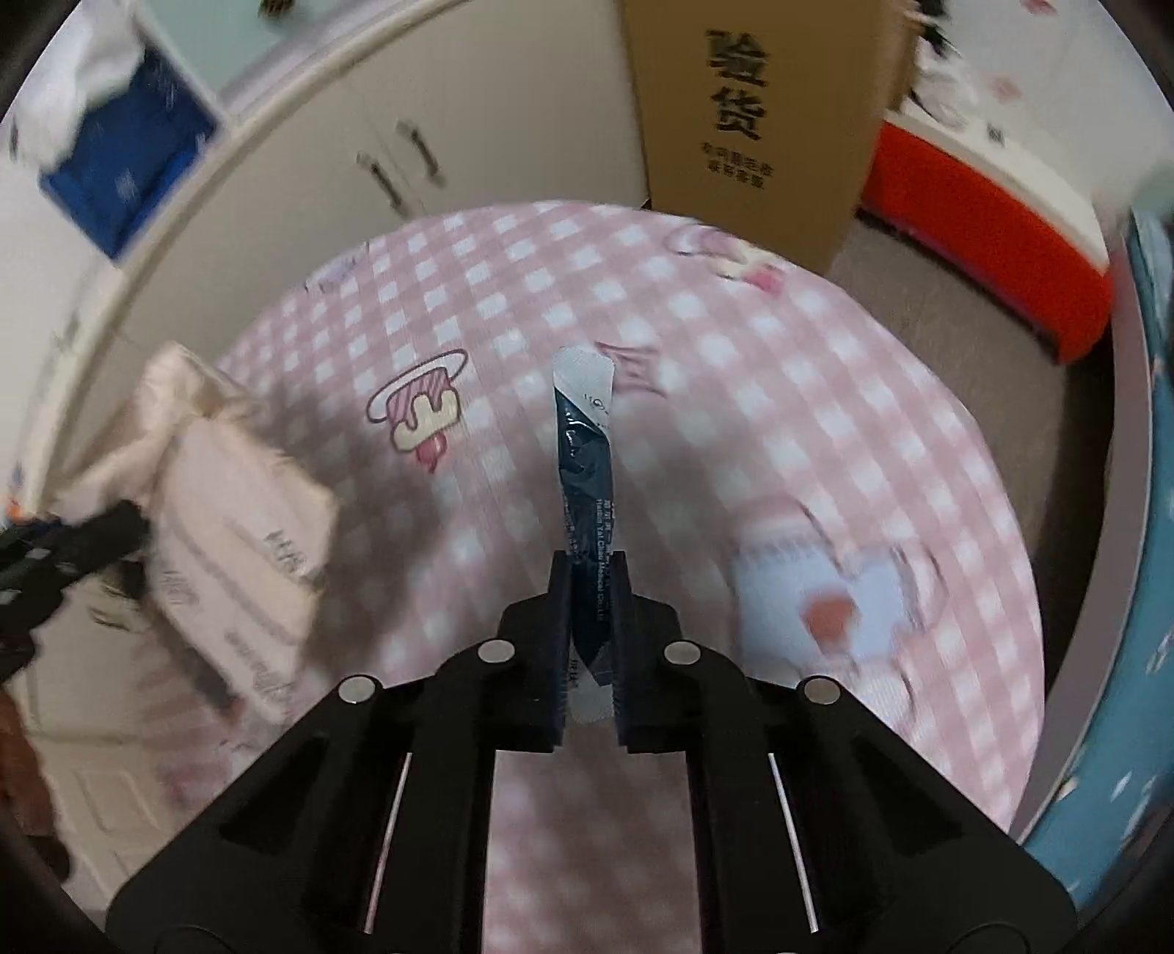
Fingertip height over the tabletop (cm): 2.2
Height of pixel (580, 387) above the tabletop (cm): 3.6
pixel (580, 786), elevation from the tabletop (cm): 0.0
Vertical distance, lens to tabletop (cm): 15.4
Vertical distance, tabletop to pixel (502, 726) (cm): 8.0
